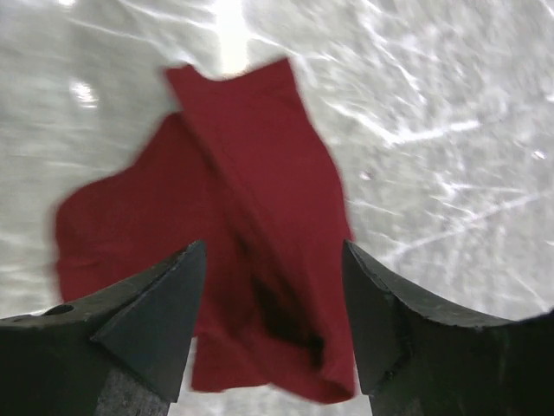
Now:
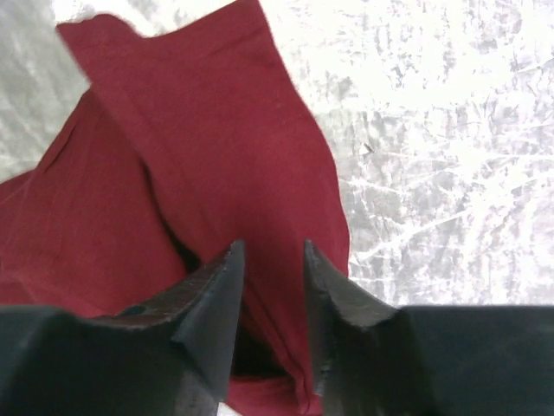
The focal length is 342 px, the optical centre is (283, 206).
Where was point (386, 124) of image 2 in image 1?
[383, 157]
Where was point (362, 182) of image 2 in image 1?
[363, 203]
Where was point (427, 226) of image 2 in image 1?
[416, 243]
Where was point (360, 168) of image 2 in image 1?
[361, 191]
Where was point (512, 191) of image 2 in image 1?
[485, 217]
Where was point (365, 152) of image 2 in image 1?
[366, 178]
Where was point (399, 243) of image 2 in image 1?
[393, 257]
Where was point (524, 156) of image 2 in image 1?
[492, 188]
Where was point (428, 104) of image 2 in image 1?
[415, 142]
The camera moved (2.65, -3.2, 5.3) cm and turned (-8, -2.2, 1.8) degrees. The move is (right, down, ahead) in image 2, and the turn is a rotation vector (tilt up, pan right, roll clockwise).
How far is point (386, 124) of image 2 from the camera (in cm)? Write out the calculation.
Match in image 1: (383, 157)
Lens distortion: small
Corrected for the turn = (383, 157) rotated by (8, 2.2, -1.8) degrees = (398, 102)
Disparity in y = 102 - 124 = -22 px
Pixels from centre = 102 - 206 = -104 px
Depth = (focal length * move down - pixels from centre * move ahead) / disparity = (342 * (-3.2) - (-104) * 5.3) / (-22) = (-1094.4 - (-551.2)) / (-22) = -543.2 / (-22) = 24.7 cm
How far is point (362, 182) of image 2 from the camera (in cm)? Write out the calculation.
Match in image 1: (363, 203)
Lens distortion: small
Corrected for the turn = (363, 203) rotated by (8, 2.2, -1.8) degrees = (377, 152)
Disparity in y = 152 - 182 = -30 px
Pixels from centre = 152 - 206 = -54 px
Depth = (focal length * move down - pixels from centre * move ahead) / disparity = (342 * (-3.2) - (-54) * 5.3) / (-30) = (-1094.4 - (-286.2)) / (-30) = -808.2 / (-30) = 26.9 cm
